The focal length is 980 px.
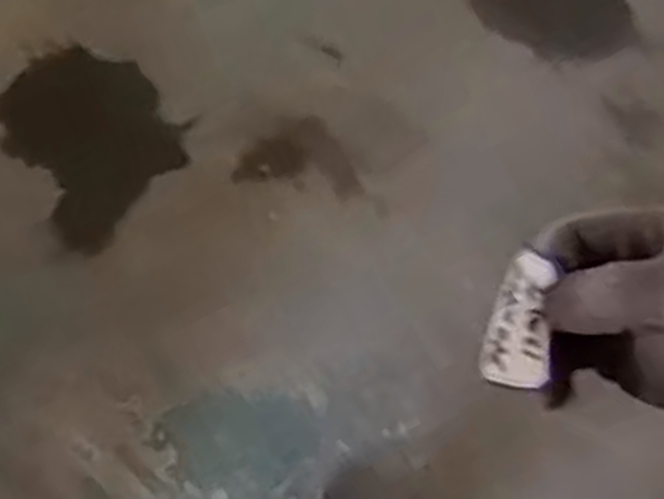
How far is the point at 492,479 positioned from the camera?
1.562 m

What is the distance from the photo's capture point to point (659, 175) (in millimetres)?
1819

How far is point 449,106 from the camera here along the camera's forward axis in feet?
6.113

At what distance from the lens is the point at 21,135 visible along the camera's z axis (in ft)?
5.775

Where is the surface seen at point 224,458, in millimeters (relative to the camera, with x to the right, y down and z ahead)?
(-168, 328, 1511)

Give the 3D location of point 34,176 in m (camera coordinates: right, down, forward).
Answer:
(-0.537, -0.132, 1.744)

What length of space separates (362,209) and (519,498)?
1.792 feet

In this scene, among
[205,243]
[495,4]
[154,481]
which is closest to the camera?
[154,481]

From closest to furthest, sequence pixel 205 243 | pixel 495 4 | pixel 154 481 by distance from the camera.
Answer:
pixel 154 481, pixel 205 243, pixel 495 4

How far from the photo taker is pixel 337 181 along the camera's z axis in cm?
168.8

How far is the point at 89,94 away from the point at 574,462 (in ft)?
3.473

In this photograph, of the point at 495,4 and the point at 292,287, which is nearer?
the point at 292,287

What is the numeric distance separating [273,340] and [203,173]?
32.8 cm

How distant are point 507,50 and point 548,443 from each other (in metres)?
0.725

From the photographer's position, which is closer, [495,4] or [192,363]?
[192,363]

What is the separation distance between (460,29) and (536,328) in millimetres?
1443

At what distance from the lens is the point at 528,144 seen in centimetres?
188.3

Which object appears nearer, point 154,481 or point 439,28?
point 154,481

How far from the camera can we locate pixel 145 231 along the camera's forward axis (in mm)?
1686

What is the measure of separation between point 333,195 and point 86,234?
0.439 m

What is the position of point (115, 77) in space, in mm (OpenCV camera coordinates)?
(-398, -315, 1787)

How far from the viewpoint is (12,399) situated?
1568 millimetres

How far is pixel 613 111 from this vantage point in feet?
5.938
